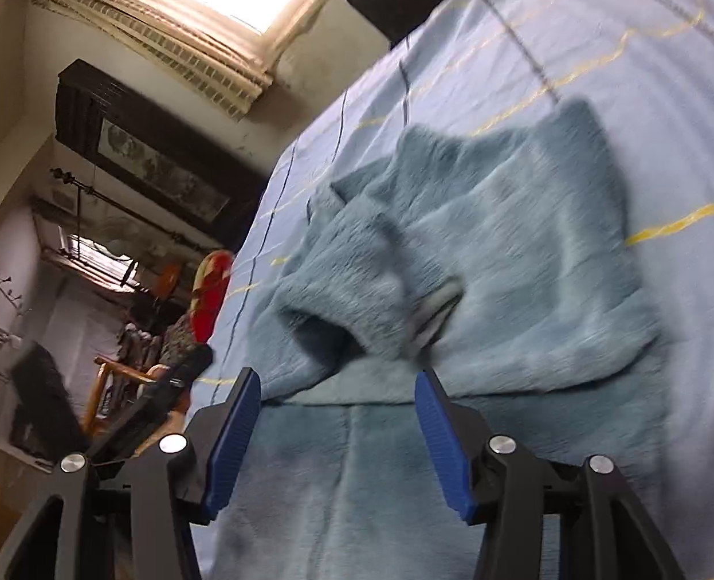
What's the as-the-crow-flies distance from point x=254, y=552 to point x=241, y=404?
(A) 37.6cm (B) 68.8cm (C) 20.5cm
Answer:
C
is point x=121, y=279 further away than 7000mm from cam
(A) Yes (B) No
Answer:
B
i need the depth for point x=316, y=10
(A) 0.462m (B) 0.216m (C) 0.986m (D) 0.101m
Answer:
C
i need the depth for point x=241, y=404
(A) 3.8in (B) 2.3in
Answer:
A
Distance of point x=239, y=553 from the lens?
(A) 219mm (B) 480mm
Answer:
A
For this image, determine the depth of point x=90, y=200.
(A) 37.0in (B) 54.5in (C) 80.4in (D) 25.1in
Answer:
C
